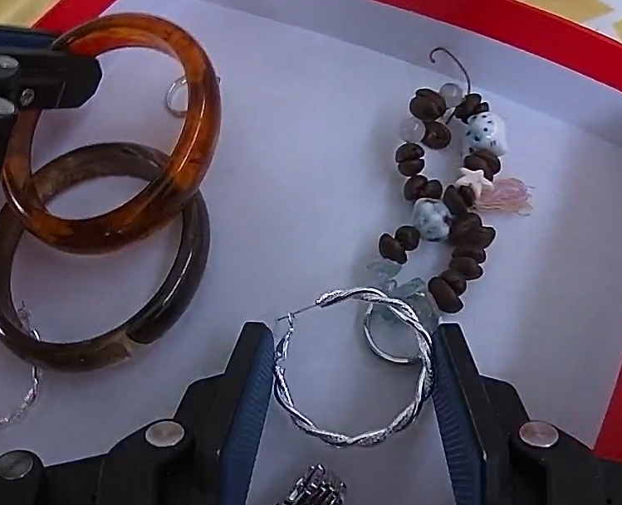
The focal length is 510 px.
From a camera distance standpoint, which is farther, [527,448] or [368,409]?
[368,409]

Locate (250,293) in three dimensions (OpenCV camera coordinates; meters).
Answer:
(-0.016, 0.011, 0.138)

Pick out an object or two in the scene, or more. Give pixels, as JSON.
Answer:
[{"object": "twisted silver hoop earring", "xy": [340, 438]}, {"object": "amber bangle", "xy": [207, 114]}, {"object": "dark brown bangle", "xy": [90, 347]}, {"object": "bead bracelet", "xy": [447, 213]}]

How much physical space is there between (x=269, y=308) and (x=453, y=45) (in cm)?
10.1

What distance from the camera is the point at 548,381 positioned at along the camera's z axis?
0.381ft

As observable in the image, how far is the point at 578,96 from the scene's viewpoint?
14.0 centimetres

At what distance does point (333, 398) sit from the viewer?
0.410ft

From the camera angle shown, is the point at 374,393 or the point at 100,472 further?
the point at 374,393

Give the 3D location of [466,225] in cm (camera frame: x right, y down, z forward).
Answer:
(4.1, -0.7, 13.1)

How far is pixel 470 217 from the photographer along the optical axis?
0.13 m

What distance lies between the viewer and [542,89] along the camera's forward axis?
0.477 ft

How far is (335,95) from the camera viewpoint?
164mm

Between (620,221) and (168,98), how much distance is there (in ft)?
0.50

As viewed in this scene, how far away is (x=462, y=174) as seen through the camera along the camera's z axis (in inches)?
5.40

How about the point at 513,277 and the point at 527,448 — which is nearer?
the point at 527,448

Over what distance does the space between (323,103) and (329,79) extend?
0.036 feet

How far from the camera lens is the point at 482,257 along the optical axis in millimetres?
129

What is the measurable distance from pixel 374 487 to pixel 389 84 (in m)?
0.12
